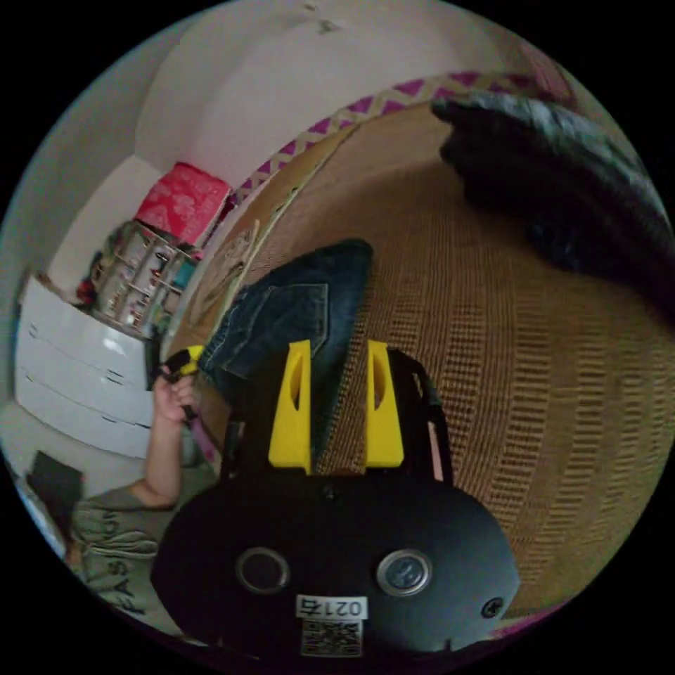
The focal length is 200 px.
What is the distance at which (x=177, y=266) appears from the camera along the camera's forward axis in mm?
1887

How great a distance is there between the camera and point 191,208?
159.5 centimetres

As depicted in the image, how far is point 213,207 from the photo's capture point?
172.7 centimetres

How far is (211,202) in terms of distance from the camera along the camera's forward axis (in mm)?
1695

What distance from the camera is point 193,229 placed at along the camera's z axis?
5.559 feet

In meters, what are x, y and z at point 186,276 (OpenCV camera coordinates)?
(-1.901, -0.830, 1.976)

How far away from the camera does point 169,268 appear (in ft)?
5.99

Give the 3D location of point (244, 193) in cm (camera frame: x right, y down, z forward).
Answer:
(-114.5, -178.9, 183.6)

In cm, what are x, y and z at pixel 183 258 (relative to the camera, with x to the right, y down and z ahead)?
(-194.5, -105.6, 189.9)

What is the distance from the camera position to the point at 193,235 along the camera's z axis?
5.610ft

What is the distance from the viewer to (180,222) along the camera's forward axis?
158.5 cm

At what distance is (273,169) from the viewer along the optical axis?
58.25 inches
